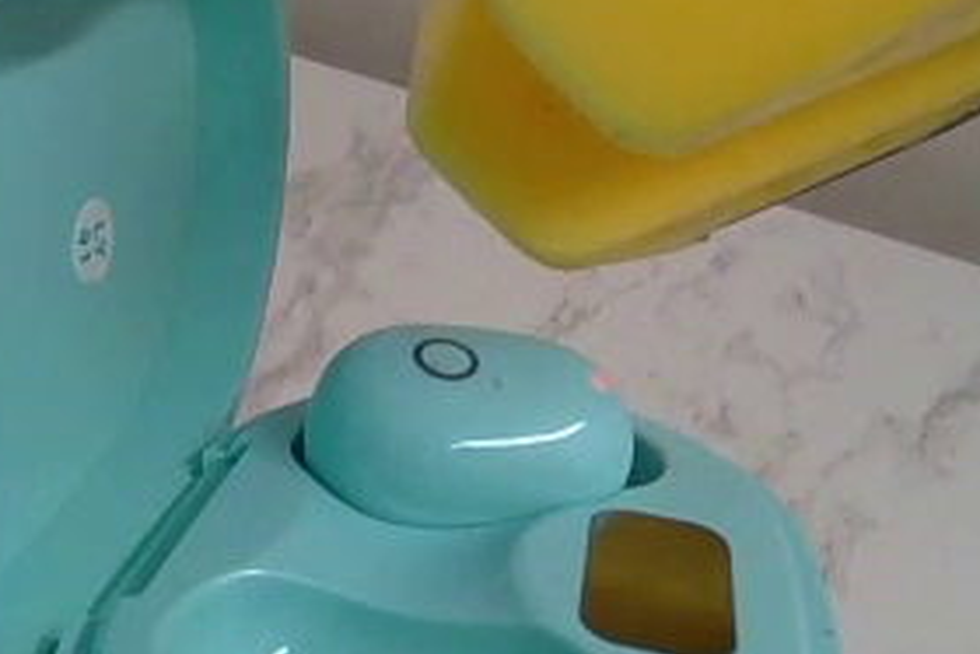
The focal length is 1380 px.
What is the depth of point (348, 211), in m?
0.676
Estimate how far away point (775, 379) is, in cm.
59.8
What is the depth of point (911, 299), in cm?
65.5
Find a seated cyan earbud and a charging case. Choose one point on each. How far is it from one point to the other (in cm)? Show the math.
Seated cyan earbud: at (439, 424), depth ≈ 8.7 cm
Charging case: at (12, 372), depth ≈ 7.9 cm
Gap in the image plane ≈ 2.5 cm
Depth gap = 8.7 - 7.9 = 0.8 cm
Straight-line distance = √(gap in the image plane² + depth gap²) = √(2.5² + 0.8²) = 2.6 cm
